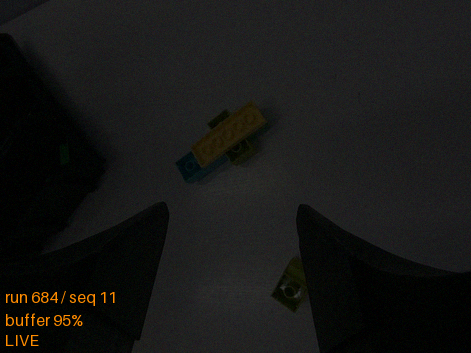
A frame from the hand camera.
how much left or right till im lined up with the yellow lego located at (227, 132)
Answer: left 14 millimeters
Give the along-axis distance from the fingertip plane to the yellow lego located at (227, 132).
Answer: 181 millimeters
